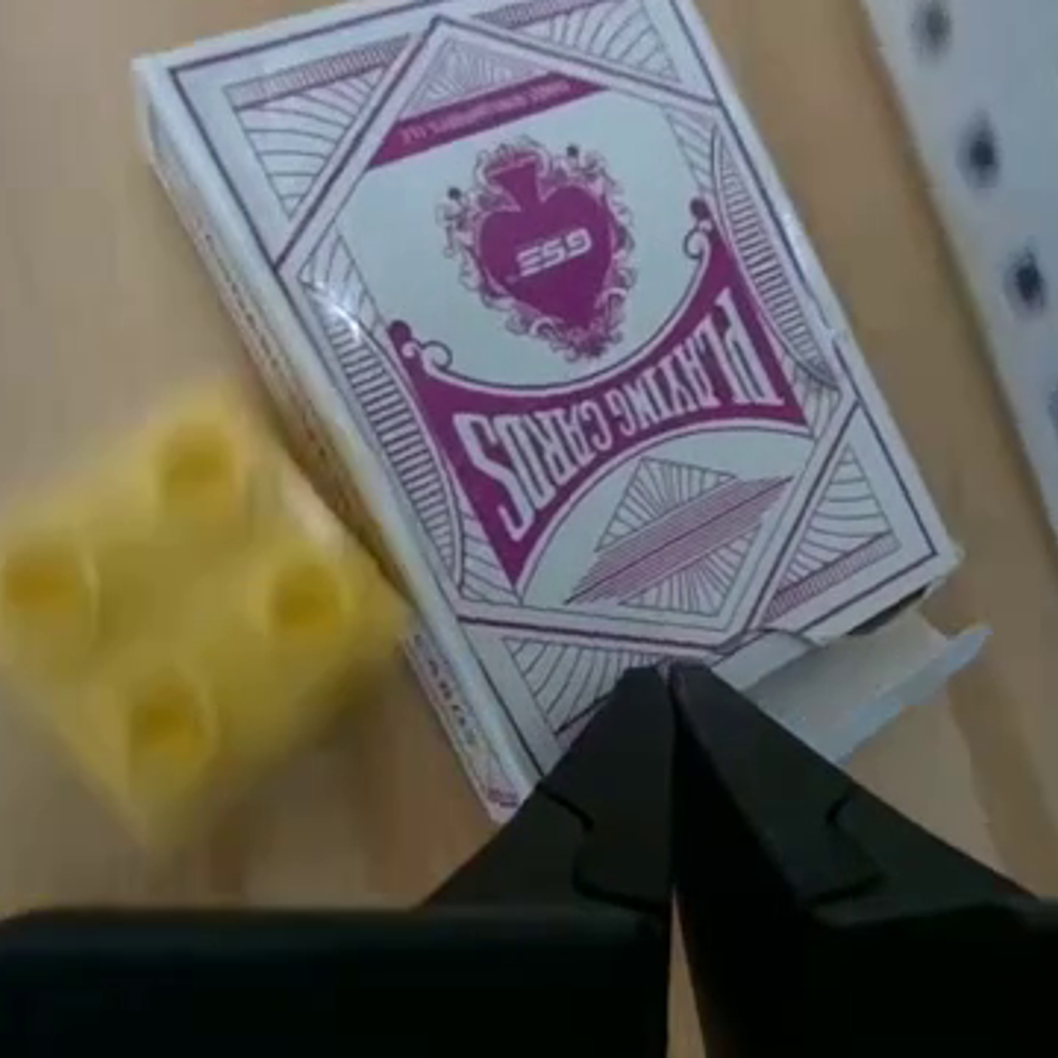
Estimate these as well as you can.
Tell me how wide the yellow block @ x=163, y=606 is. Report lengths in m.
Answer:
Probably around 0.032 meters.
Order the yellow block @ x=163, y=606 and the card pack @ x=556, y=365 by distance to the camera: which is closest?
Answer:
The yellow block, by the look of it.
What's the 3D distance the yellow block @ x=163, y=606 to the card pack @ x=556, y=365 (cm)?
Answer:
About 4.8 centimeters, straight-line.
